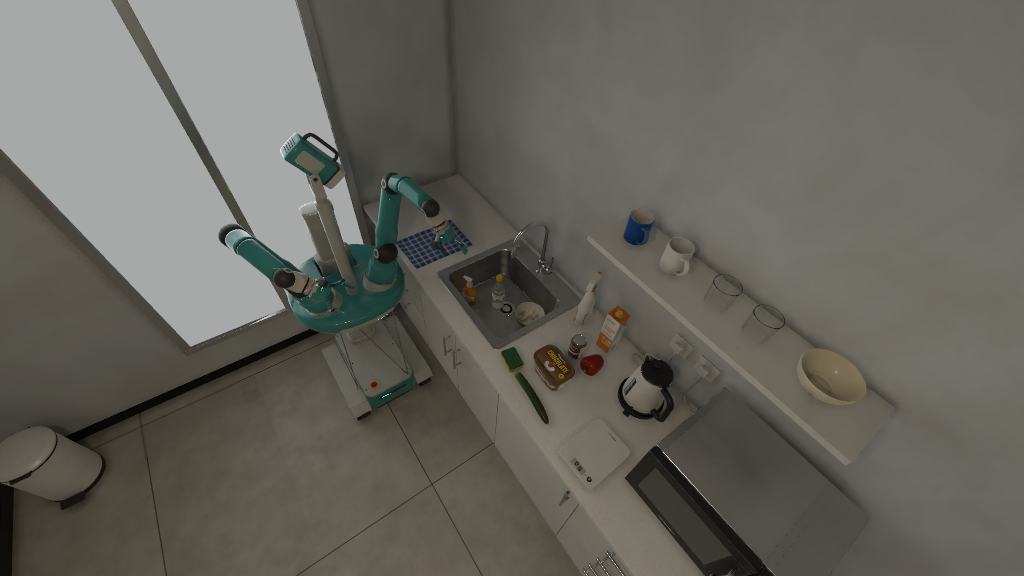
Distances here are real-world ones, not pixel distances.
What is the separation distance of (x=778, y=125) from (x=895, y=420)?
0.811 metres

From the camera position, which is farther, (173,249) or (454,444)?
(454,444)

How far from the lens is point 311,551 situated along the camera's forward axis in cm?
202.8

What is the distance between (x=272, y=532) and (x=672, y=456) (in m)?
1.999

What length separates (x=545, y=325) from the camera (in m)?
1.885

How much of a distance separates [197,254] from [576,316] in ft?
6.037

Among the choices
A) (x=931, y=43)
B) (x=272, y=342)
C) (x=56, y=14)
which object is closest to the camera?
(x=931, y=43)

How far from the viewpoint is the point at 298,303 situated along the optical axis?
76.51 inches

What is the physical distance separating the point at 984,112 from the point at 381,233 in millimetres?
1822

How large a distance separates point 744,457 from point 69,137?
2.514 m

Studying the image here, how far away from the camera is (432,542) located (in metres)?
2.086

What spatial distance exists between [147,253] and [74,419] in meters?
1.136

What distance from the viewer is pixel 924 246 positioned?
875mm

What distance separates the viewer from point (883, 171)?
0.880 meters

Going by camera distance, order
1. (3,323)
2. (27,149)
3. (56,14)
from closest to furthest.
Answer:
(56,14), (27,149), (3,323)

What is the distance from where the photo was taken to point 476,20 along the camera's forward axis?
71.45 inches

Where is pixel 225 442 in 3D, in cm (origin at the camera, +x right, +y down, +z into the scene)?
(-161.1, 86.9, 233.2)

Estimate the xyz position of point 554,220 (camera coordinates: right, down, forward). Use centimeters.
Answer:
(20.0, -31.8, 195.2)

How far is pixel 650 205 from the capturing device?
4.720ft

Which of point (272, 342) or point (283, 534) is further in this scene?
point (272, 342)

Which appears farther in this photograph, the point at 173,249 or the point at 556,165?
the point at 173,249

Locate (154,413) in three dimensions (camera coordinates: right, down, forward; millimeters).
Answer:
(-2078, 729, 2411)

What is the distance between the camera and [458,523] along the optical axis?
2148 millimetres
